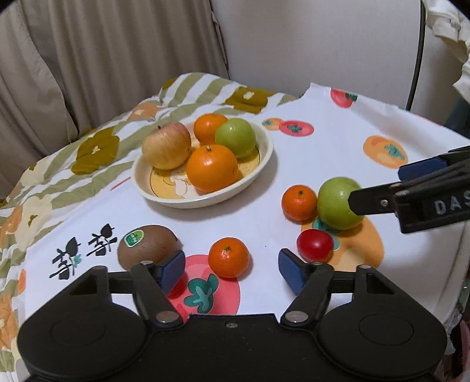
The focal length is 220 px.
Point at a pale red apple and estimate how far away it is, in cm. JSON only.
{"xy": [166, 145], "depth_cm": 27.1}
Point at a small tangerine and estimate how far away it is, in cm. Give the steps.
Location: (228, 258)
Endpoints: (211, 270), (246, 247)
Span in pixels = sqrt((246 - 211)**2 + (270 - 247)**2) = 42 px
True span ~ 3.6 cm
Distance from the camera = focal length * true span / span in pixels = 220 * 3.6 / 42 = 18.9 cm
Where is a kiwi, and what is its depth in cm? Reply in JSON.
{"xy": [147, 245], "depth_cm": 19.3}
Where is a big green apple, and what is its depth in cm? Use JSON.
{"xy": [338, 203], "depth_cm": 18.3}
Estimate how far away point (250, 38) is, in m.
0.961
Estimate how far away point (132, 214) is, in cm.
27.4
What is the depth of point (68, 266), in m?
0.228
